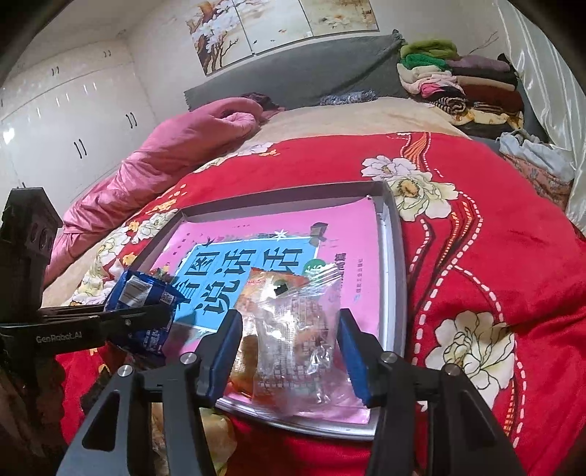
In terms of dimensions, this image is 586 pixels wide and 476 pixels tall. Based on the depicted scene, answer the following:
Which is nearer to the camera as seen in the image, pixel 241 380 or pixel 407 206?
pixel 241 380

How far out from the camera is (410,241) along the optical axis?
0.176 metres

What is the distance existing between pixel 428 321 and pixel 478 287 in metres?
0.044

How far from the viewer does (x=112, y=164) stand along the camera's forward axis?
172.0 centimetres

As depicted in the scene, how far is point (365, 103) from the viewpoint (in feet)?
3.694

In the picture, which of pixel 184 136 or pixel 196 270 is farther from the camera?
pixel 184 136

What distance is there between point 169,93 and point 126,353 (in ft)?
9.734

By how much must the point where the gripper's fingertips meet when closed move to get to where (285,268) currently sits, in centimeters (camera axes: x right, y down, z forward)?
(-0.6, -2.5, 7.3)

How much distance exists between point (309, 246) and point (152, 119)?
122.60 inches

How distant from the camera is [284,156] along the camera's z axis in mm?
463

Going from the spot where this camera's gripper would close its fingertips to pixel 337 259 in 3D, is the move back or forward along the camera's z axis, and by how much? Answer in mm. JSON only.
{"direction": "forward", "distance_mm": 63}

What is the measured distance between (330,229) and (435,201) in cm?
12.6

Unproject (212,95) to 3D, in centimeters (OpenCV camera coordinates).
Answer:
(-78.2, -160.6, 172.6)

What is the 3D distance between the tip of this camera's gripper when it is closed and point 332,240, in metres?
0.104

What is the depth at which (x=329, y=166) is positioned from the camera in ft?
1.186

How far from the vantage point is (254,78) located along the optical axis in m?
1.560

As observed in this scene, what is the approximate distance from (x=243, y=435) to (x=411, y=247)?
18.3cm

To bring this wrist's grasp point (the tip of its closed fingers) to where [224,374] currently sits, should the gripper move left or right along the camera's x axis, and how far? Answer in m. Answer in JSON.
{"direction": "left", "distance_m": 0.027}

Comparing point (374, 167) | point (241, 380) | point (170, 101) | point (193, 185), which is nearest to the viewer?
point (241, 380)

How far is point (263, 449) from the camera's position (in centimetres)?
8.9

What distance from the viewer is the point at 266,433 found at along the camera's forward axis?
0.094 metres

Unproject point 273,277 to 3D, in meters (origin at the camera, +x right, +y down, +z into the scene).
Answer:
(-0.013, 0.015, 0.161)

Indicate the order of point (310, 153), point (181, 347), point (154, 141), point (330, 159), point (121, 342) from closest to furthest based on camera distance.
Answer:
1. point (121, 342)
2. point (181, 347)
3. point (330, 159)
4. point (310, 153)
5. point (154, 141)

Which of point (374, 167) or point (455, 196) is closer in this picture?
point (455, 196)

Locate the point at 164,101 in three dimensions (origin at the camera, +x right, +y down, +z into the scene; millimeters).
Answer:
(-1546, -1897, 1951)

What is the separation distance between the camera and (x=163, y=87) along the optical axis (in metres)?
1.827

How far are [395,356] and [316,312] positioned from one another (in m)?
0.051
